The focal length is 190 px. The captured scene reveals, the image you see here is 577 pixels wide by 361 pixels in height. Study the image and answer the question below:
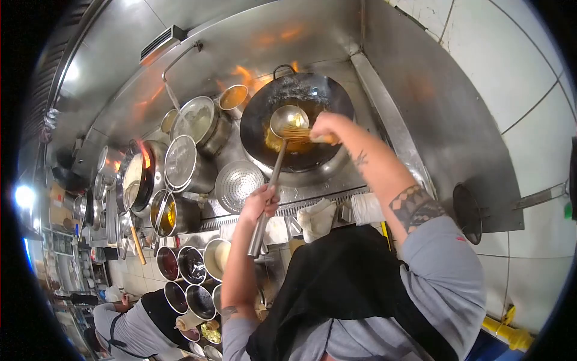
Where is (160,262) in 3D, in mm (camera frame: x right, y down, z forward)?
(-682, 406, 628)

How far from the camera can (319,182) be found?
0.816 m

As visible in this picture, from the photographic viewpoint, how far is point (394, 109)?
72.2 centimetres

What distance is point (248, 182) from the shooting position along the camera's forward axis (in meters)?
0.785

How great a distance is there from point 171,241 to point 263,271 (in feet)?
1.857

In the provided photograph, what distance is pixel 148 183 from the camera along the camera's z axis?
2.612 feet

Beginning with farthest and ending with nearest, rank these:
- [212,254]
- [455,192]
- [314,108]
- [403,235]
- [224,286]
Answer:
[314,108] > [212,254] > [455,192] > [224,286] > [403,235]

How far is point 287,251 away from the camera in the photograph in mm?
1372

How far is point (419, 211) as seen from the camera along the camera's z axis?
23.5cm

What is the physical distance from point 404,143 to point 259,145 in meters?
0.609

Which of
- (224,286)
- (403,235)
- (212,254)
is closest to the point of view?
(403,235)

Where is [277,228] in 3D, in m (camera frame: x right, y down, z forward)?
(-0.094, 0.196, 0.695)

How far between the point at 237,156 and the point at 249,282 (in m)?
0.663

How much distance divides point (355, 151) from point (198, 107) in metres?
0.892

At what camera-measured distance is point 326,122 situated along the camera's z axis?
0.475m

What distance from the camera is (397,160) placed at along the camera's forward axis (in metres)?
0.299

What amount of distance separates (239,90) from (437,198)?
1054 millimetres

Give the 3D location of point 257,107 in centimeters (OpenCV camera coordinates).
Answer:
(-18.4, -29.2, 71.1)

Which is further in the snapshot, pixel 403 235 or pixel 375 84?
pixel 375 84

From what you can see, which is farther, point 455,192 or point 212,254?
point 212,254

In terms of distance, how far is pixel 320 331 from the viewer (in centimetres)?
18.3

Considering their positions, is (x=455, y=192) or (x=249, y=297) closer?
(x=249, y=297)

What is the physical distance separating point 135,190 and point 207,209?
1.571 feet
